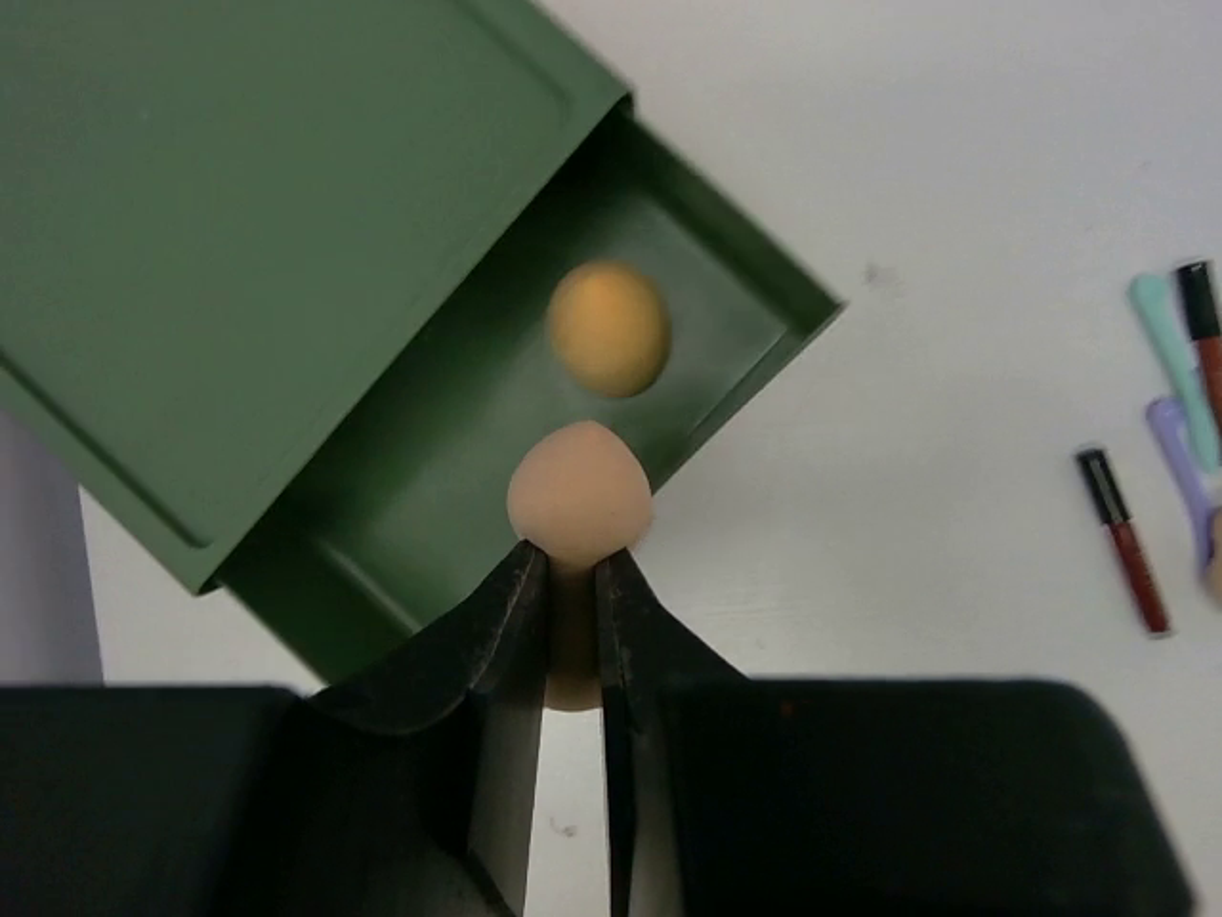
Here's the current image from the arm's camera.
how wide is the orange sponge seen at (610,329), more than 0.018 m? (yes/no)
Yes.

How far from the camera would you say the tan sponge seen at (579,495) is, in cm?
That's 13.8 cm.

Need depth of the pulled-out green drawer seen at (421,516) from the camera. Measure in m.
Estimated at 0.274 m.

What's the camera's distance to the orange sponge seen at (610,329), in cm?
22.1 cm or so.

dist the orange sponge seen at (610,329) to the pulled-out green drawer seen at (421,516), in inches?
Roughly 4.1 in.

